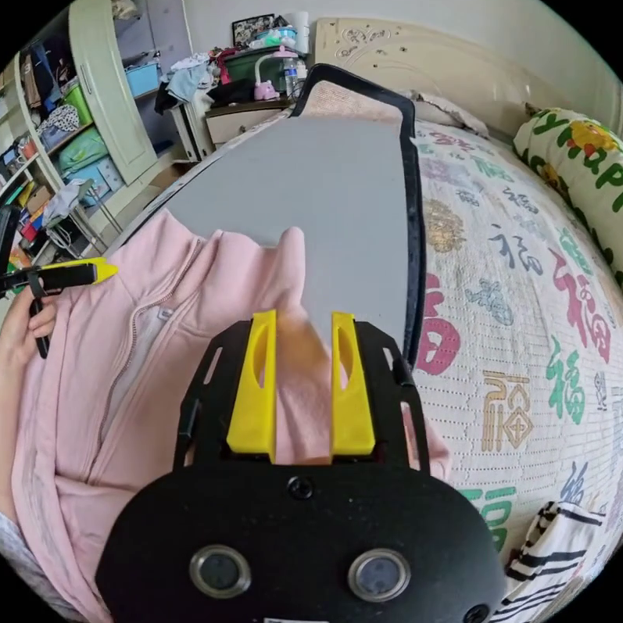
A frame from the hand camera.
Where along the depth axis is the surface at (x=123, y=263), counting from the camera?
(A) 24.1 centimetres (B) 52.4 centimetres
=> (A)
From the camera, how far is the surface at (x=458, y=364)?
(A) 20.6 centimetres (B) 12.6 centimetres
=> (A)
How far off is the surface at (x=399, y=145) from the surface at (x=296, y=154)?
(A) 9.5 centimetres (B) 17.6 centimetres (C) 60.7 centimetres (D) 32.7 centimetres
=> (D)
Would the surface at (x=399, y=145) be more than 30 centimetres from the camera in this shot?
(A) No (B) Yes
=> (B)
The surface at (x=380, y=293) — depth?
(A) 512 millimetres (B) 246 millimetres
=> (B)
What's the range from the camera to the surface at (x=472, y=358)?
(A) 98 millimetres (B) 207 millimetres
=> (B)
